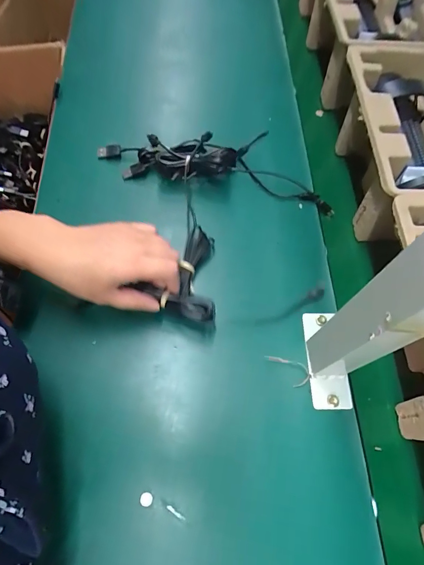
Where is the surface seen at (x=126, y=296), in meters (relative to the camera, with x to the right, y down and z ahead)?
(-0.078, 0.013, 0.338)

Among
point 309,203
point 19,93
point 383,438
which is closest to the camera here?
point 383,438

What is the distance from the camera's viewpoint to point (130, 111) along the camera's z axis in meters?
1.140

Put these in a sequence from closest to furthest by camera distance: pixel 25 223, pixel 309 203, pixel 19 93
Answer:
pixel 25 223 < pixel 309 203 < pixel 19 93

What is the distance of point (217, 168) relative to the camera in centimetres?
43.9

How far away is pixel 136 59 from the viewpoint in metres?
0.928

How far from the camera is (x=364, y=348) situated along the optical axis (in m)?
0.280

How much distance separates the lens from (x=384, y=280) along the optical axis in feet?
0.771

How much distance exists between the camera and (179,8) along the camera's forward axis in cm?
63.6

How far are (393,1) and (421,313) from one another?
54.7 cm

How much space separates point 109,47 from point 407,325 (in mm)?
1134

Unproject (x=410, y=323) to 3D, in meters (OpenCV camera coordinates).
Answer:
(0.119, 0.024, 0.220)

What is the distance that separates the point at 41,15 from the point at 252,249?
0.912 m

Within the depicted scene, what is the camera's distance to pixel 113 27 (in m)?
0.975

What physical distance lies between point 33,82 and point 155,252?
1.768 feet

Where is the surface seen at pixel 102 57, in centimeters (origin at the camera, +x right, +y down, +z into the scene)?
(-32.4, -66.9, 109.1)

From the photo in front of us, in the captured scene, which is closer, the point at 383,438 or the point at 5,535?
the point at 5,535

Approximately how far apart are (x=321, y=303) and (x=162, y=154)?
0.852ft

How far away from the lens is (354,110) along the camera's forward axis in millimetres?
429

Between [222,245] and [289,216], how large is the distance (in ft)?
0.324

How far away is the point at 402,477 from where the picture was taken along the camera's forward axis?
1.194ft

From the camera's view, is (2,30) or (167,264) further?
(2,30)

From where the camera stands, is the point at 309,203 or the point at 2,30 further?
the point at 2,30
